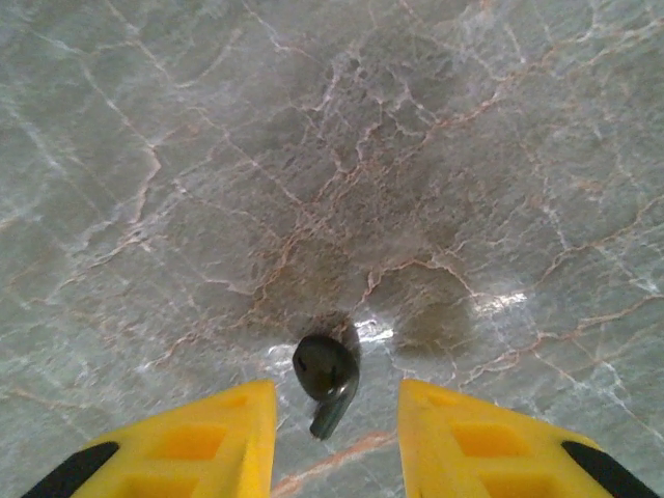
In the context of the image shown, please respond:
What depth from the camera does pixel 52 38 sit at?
8.6 cm

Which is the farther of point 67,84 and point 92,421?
point 92,421

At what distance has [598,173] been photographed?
8.5 cm

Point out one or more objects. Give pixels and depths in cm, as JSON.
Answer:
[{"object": "dark earbud", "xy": [325, 371], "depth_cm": 10.0}, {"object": "table", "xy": [311, 156], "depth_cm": 8.9}]

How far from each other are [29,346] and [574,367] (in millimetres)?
149

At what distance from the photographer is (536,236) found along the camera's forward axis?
0.091 m

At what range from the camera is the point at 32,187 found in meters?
0.098

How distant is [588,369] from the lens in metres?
0.101

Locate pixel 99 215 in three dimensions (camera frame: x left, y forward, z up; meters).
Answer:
(0.058, 0.099, 0.007)

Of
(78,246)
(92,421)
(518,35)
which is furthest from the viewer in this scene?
(92,421)

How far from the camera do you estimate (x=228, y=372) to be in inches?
4.40

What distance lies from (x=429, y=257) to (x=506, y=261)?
0.058 feet

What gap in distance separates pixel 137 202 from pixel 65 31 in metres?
0.038

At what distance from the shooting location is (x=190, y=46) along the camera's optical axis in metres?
0.084

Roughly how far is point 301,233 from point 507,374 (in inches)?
2.51

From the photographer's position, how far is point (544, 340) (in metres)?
0.099

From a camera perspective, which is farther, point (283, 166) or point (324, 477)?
point (324, 477)

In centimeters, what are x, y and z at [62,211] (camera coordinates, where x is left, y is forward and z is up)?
(6.8, 10.0, 0.9)
